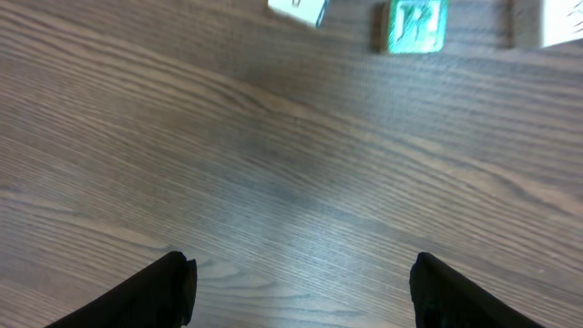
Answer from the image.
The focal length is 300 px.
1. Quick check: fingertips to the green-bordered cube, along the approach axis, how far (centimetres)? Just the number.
10.5
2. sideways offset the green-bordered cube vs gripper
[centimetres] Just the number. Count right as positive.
+6.7
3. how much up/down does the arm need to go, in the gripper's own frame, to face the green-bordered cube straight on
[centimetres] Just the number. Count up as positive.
+7.4
